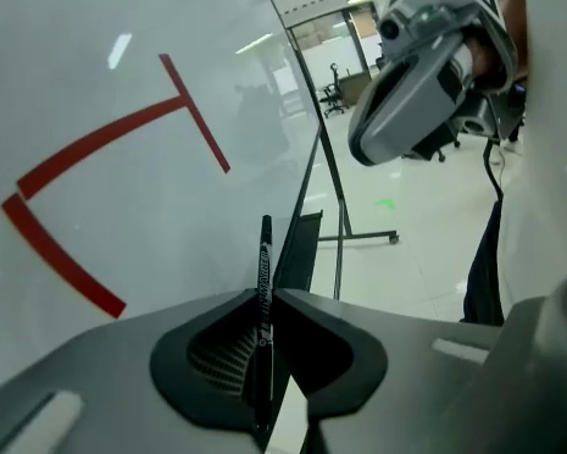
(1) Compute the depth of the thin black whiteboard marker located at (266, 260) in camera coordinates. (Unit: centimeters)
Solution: Somewhere near 11.9 centimeters.
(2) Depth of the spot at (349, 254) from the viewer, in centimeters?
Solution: Looks like 123.7 centimeters.
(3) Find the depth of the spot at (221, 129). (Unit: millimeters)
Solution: The depth is 160 millimeters.
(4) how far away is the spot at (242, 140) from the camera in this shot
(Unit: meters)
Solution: That's 0.192 meters.
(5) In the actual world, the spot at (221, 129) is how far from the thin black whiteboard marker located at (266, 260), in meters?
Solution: I get 0.135 meters.
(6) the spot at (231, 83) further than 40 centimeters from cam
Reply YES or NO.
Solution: NO
